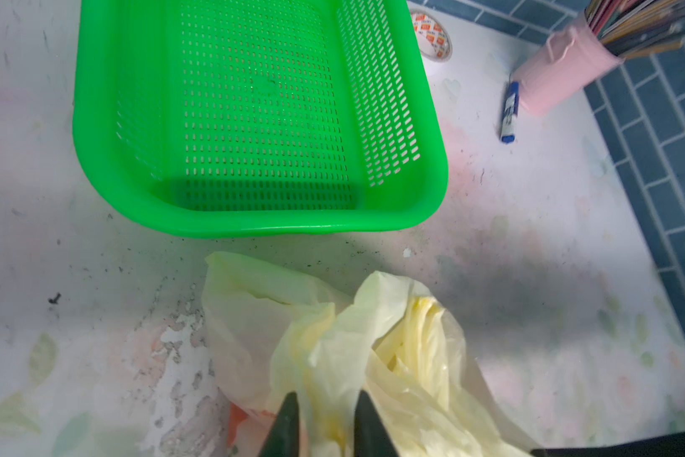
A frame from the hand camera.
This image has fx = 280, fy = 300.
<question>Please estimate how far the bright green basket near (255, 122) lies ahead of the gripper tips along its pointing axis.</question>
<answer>26.3 cm</answer>
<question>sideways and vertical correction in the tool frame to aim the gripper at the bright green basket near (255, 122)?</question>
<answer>7.1 cm left / 5.8 cm up</answer>
